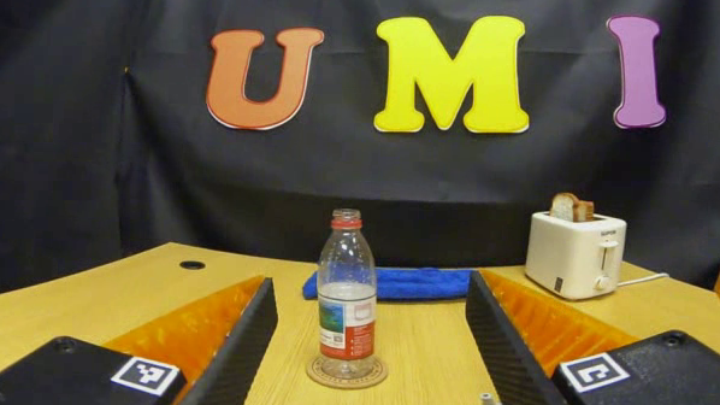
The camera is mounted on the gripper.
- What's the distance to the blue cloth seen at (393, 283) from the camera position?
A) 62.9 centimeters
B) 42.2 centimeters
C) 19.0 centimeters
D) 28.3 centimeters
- A
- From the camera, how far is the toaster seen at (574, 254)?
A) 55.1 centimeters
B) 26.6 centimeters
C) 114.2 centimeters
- A
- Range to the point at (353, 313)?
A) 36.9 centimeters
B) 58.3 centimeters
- A
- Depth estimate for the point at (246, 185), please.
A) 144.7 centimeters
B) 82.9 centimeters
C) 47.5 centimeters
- B
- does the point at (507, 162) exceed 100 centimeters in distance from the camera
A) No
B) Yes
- A
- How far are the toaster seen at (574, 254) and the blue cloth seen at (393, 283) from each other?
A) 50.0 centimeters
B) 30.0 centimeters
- B
